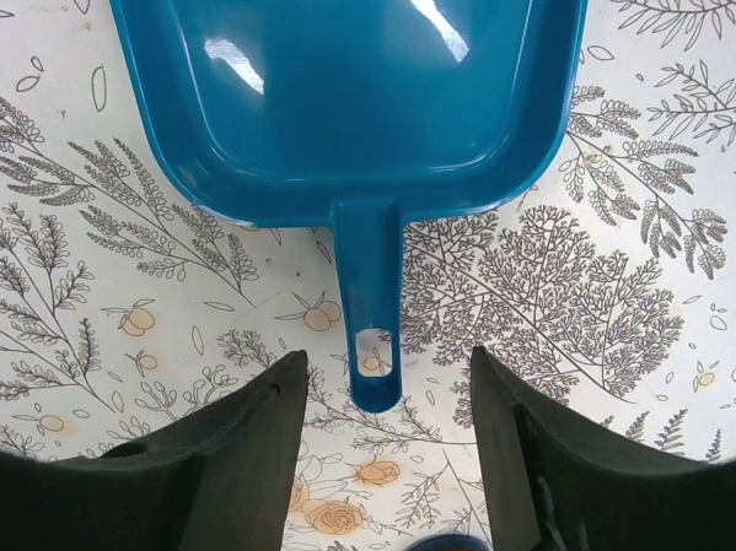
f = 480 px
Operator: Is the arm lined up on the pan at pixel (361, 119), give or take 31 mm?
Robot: nope
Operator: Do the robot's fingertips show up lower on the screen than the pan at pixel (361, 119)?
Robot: yep
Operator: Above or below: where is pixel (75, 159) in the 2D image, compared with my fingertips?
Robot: above
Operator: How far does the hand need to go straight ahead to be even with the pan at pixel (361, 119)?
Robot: approximately 5.7 cm
